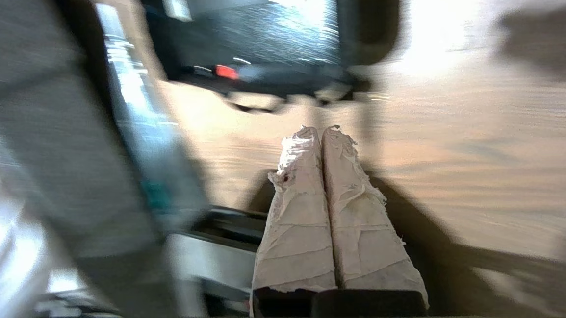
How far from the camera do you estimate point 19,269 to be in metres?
0.645

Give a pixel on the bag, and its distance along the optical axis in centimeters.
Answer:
(271, 54), 40.5 centimeters

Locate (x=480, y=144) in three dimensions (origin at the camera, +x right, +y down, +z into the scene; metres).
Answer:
(0.297, -0.022, 0.466)

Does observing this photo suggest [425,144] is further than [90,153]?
No

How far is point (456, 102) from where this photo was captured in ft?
1.500

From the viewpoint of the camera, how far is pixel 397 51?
0.468m

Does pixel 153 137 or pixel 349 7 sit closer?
pixel 349 7

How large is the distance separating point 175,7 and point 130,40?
358 millimetres

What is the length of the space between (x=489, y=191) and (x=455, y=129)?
0.382 ft

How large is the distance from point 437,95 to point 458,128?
0.193ft

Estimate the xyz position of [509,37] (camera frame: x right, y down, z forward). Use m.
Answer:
(0.292, -0.156, 0.395)

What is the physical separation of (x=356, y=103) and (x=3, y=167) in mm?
672

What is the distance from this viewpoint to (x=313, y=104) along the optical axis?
572 millimetres

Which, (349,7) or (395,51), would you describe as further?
(395,51)

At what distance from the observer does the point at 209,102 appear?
0.699 meters

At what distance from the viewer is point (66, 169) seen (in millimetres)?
709

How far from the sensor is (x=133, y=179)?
0.844 meters

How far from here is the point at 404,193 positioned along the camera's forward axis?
1.849 ft
